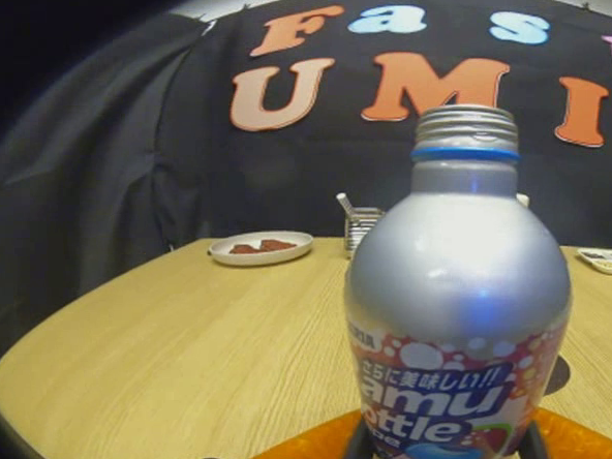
Q1. What is the depth value of point (391, 334)?
(a) 1.9 in
(b) 4.7 in
(c) 3.0 in
(d) 7.3 in
A1. (c)

Q2. What is the depth value of point (435, 318)?
(a) 3.9 in
(b) 5.6 in
(c) 2.7 in
A2. (c)

Q3. What is the depth value of point (576, 231)?
(a) 12.8 in
(b) 8.9 in
(c) 18.4 in
(d) 26.5 in
A3. (d)

